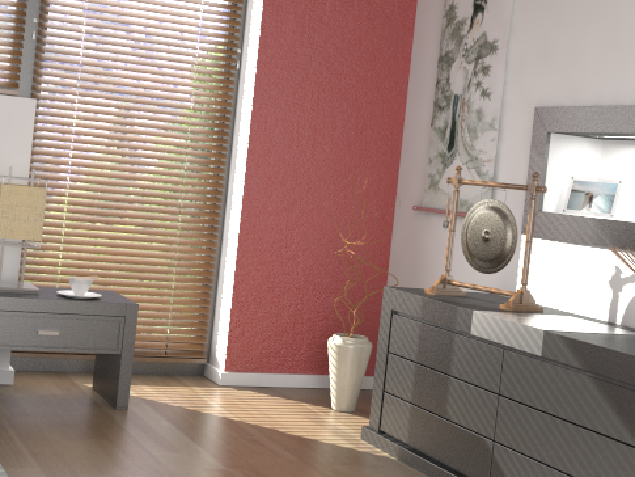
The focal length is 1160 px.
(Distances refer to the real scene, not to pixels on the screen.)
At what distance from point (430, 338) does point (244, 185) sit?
58.6 inches

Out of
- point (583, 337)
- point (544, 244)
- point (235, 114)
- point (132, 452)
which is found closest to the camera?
point (583, 337)

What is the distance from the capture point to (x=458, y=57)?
5.20m

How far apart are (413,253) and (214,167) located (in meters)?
1.03

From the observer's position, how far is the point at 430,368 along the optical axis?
4.19 m

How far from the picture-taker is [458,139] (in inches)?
203

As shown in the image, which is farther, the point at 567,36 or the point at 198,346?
the point at 198,346

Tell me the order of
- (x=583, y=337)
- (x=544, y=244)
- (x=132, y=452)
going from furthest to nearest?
1. (x=544, y=244)
2. (x=132, y=452)
3. (x=583, y=337)

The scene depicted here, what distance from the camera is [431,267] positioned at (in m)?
5.33

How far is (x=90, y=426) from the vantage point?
429 cm

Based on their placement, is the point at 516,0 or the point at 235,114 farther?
the point at 235,114

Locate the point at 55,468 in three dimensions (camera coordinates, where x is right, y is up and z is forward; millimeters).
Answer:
(-827, -724, 3675)

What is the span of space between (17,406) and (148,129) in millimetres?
1508

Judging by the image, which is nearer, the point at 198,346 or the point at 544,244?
the point at 544,244

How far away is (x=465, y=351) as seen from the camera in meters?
3.99

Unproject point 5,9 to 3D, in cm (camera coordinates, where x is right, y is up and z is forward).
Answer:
(-136, 100, 500)

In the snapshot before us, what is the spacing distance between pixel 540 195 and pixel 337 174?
1241 millimetres

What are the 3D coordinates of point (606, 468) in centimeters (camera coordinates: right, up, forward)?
(81, -64, 329)

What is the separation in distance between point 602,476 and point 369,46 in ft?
9.17

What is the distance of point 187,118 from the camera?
17.9ft

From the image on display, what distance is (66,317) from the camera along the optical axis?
4.50 metres

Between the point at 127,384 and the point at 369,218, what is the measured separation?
157cm

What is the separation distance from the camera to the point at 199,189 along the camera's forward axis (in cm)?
545
